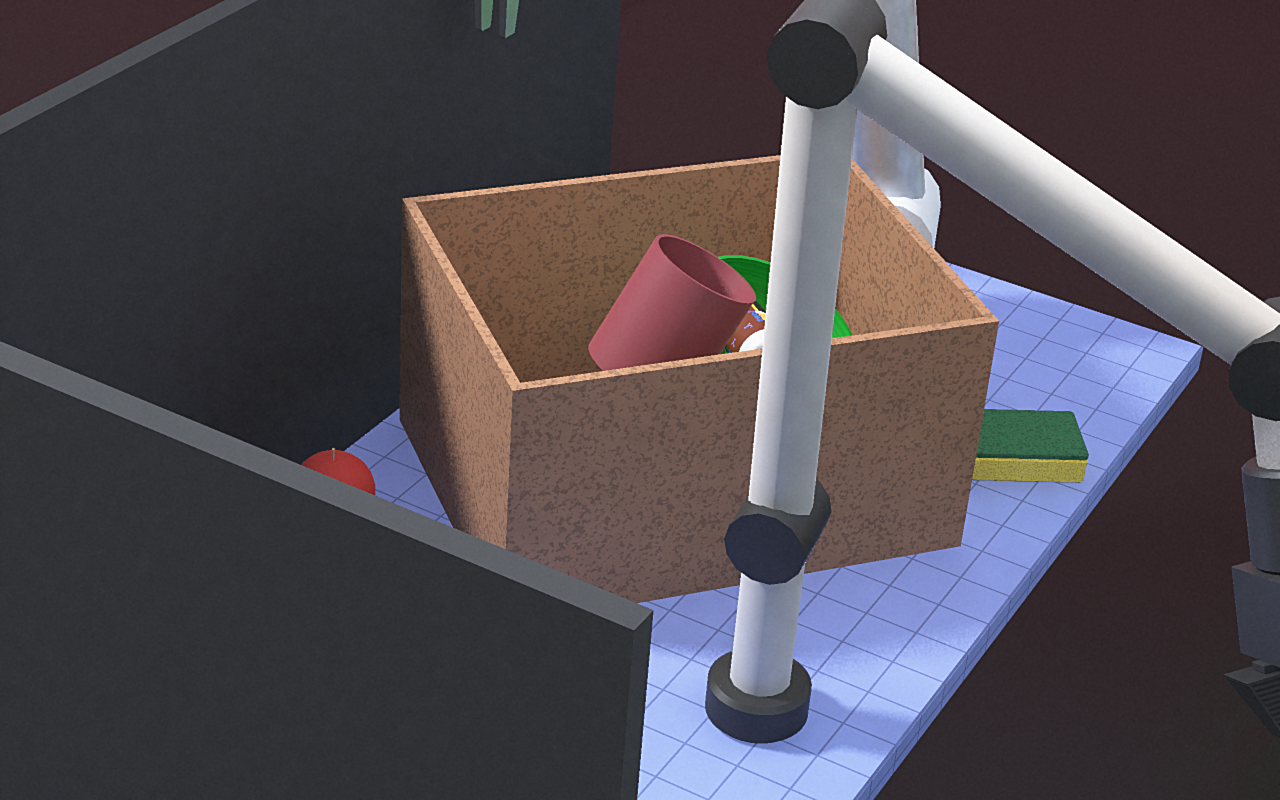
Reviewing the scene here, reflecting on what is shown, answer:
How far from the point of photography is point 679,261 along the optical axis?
1.913 meters

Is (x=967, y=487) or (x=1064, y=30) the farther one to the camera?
(x=1064, y=30)

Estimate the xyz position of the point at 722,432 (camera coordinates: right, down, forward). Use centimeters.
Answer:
(6.3, 2.5, 185.6)

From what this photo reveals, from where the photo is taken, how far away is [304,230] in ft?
6.899

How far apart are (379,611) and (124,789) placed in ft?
0.986

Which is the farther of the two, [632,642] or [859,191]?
[859,191]

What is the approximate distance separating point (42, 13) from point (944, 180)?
1.627 meters

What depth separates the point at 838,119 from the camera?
1.527 meters

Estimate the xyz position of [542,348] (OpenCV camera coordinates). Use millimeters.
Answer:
(-85, -45, 2118)

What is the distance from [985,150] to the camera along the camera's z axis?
152.1 cm

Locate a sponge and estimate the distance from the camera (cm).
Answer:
(1030,447), 209.0 cm

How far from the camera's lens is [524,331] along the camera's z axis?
2102 millimetres

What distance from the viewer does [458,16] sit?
221.3 centimetres

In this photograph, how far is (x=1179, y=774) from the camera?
109.58 inches

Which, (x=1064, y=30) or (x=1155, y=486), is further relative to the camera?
(x=1064, y=30)

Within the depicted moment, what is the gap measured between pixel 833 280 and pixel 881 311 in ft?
1.587

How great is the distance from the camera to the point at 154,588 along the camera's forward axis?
1411 mm

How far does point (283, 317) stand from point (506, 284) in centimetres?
20.6
